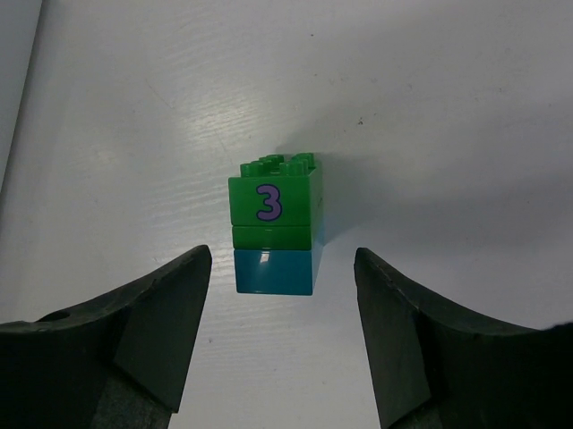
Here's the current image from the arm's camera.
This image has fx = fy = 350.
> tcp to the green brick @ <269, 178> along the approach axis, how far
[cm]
1.3
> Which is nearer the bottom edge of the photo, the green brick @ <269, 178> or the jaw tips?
the jaw tips
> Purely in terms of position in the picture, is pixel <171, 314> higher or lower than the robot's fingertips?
lower
